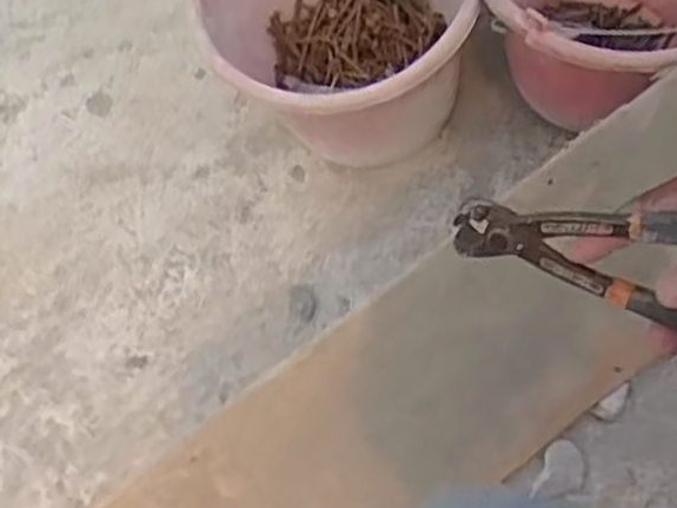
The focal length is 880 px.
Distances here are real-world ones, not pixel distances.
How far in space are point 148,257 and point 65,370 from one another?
121 millimetres

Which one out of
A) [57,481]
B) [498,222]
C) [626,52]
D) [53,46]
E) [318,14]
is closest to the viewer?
[498,222]

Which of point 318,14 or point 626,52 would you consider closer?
point 626,52

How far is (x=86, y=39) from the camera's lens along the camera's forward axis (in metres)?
0.940

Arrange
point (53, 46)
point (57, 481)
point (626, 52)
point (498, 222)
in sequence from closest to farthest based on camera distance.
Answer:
point (498, 222) → point (626, 52) → point (57, 481) → point (53, 46)

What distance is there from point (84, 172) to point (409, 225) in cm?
31.0

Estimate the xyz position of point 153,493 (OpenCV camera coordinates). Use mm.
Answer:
(-114, 150, 559)

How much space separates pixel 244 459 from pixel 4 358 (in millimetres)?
334

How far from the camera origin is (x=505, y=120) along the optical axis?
2.690 ft

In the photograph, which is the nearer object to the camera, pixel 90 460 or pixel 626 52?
pixel 626 52

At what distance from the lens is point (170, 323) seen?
790 mm

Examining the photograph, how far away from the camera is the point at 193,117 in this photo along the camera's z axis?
879 millimetres

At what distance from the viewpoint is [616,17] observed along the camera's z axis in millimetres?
858

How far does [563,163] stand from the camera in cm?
58.6

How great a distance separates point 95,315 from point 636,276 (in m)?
0.479

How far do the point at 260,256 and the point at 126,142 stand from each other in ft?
0.597

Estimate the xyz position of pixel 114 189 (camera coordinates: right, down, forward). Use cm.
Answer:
(-20.4, -5.7, 86.4)

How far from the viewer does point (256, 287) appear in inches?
31.42

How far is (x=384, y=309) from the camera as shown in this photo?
0.574 meters

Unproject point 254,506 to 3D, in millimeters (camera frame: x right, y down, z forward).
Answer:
(-56, 169, 588)

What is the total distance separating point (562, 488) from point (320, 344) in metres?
0.234

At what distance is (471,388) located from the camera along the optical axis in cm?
63.4

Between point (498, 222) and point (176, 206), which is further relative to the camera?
point (176, 206)
